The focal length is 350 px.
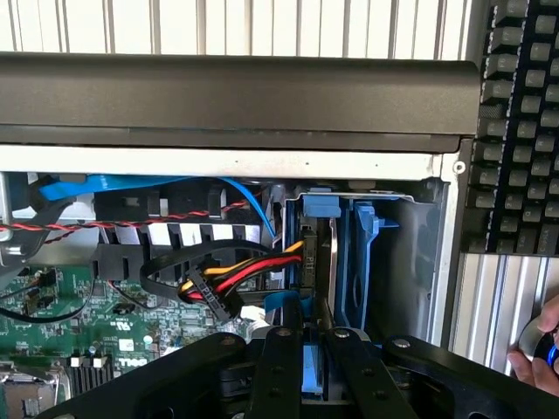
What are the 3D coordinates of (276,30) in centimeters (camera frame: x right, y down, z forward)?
(-0.2, -15.9, 29.6)

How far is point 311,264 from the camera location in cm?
16.4

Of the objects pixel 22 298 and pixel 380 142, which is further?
pixel 22 298

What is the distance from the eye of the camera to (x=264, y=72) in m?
0.134

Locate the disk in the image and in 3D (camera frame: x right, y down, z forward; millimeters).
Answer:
[319,287], at (20, 36, 168)

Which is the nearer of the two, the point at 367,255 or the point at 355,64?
the point at 355,64

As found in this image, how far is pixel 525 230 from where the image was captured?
0.931 ft

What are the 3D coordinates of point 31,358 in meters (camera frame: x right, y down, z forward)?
(-0.238, 0.139, 0.326)

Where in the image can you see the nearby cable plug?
[214,292]

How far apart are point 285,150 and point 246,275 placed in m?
0.056

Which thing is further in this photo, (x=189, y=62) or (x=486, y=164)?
(x=486, y=164)

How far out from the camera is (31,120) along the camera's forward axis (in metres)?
0.136

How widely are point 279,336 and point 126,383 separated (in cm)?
4.3

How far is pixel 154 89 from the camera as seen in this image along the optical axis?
0.133 metres

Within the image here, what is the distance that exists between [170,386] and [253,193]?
13.0 cm

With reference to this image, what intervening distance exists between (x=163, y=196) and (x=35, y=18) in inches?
8.99

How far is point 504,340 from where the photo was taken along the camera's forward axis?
0.341 meters

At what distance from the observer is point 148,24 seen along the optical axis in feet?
0.970

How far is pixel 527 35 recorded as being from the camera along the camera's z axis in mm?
257
